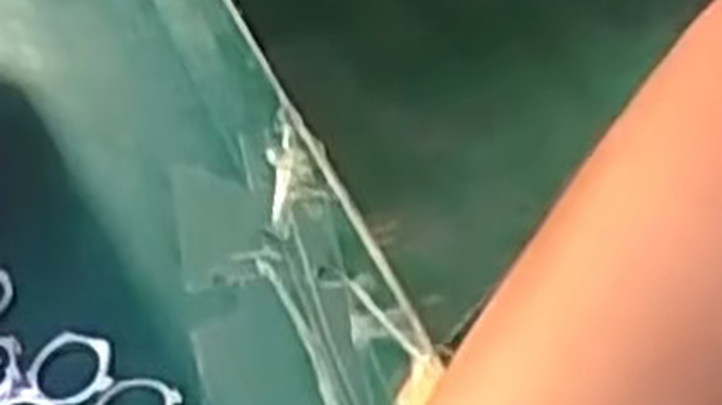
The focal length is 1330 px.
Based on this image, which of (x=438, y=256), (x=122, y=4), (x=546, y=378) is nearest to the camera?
(x=546, y=378)

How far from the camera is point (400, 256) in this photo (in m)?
1.34

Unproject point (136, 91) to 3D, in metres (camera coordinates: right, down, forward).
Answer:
(-0.073, -0.036, 0.441)

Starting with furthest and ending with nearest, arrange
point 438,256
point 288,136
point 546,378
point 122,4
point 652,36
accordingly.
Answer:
point 652,36 → point 438,256 → point 122,4 → point 288,136 → point 546,378

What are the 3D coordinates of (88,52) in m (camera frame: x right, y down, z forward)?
(-0.092, -0.051, 0.457)

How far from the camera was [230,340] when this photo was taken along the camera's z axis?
36.5 centimetres

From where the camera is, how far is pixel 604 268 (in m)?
0.30

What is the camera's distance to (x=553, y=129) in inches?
57.64

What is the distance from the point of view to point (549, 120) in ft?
4.81

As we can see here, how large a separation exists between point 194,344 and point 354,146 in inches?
41.82

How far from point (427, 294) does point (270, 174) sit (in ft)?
3.04

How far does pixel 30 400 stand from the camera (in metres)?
0.36

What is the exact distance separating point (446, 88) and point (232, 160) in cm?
105.9

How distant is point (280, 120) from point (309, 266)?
61mm

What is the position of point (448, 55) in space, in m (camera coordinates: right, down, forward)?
(0.096, -0.161, 1.455)

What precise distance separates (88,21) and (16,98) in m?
0.04

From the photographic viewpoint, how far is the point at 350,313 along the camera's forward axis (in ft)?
1.21

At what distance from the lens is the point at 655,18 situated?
1542 mm

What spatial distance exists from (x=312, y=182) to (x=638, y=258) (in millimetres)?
128

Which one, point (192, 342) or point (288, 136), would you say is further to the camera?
point (288, 136)

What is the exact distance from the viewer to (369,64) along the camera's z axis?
1443 millimetres

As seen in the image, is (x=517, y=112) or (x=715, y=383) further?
(x=517, y=112)

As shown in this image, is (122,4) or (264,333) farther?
(122,4)
